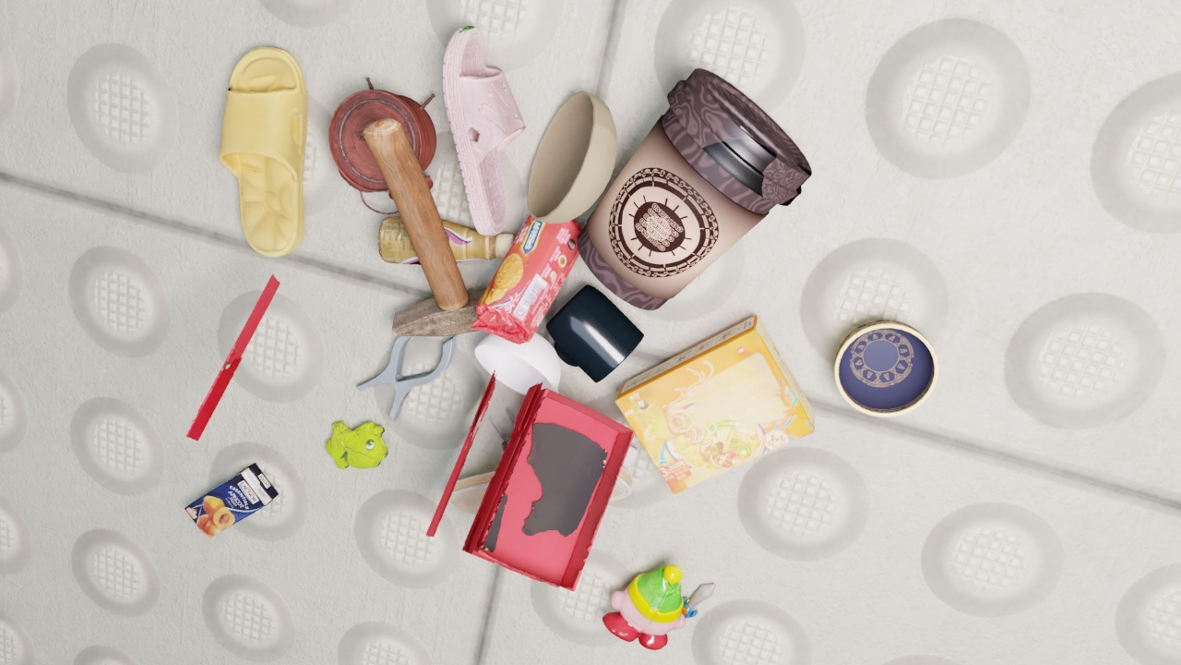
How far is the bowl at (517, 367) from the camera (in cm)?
107.1
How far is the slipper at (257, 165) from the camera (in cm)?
106.3
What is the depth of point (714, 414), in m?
1.00
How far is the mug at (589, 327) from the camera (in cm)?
105.2
